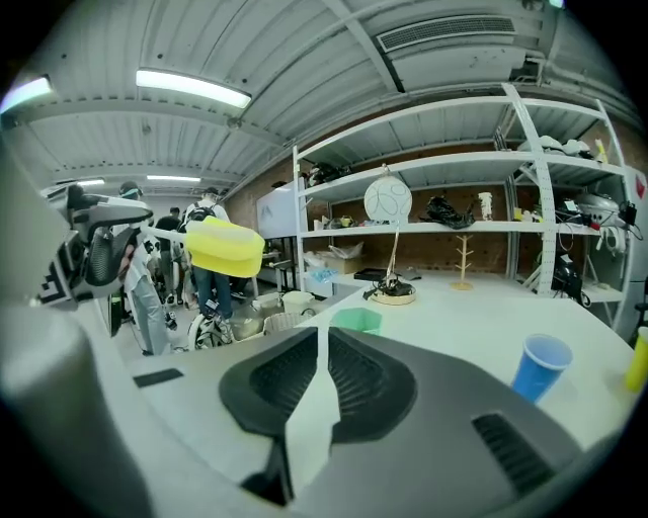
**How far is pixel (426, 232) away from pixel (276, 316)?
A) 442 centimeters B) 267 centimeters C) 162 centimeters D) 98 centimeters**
C

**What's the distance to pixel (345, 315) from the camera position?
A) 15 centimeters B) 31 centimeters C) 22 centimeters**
C

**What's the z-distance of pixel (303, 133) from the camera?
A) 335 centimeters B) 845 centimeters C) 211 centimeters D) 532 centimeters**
C

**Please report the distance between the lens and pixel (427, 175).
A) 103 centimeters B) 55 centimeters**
A

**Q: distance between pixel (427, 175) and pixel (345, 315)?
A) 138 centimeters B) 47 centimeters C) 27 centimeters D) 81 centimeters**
A

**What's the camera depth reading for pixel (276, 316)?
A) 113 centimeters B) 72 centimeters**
A

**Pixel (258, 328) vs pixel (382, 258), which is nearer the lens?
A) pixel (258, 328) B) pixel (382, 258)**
A

